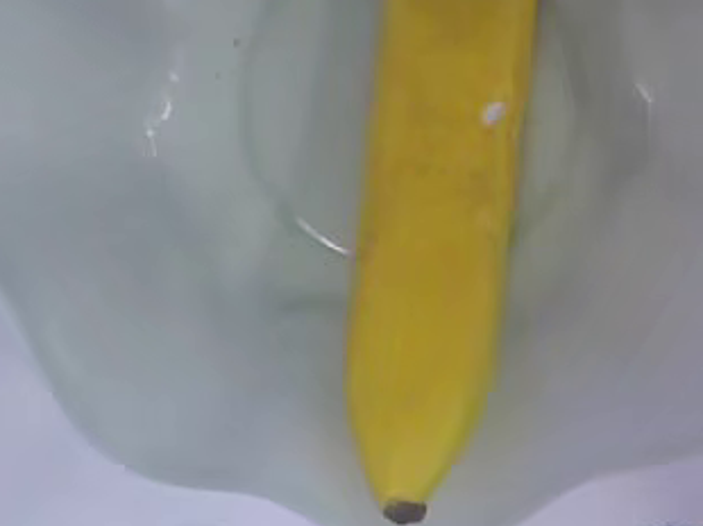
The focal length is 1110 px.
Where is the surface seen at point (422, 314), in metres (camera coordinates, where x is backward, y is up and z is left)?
(-0.249, -0.011, -0.016)

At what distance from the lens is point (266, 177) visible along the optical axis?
298 mm

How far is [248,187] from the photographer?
29.9 cm

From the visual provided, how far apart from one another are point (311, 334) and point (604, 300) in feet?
0.257

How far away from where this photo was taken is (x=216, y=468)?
29.9cm

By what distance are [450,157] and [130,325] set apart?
103 mm

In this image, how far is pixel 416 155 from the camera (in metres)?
0.255

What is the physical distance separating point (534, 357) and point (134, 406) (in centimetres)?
10.8

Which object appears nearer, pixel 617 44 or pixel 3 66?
pixel 3 66

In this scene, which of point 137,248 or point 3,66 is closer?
point 3,66

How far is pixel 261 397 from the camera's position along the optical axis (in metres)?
0.299

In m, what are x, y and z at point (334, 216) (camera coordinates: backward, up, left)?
(-0.296, 0.012, 0.004)

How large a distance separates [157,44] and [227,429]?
0.103m

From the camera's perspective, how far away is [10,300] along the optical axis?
12.02 inches

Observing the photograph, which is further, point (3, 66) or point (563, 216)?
point (563, 216)

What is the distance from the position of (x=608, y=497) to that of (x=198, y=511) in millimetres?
110

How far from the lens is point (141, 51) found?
297mm

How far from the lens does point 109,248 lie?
301 mm

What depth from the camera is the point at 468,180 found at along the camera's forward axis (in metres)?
0.255

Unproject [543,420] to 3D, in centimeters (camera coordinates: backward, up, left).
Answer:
(-29.2, -4.2, -5.1)

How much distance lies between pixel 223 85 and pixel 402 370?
0.099 m
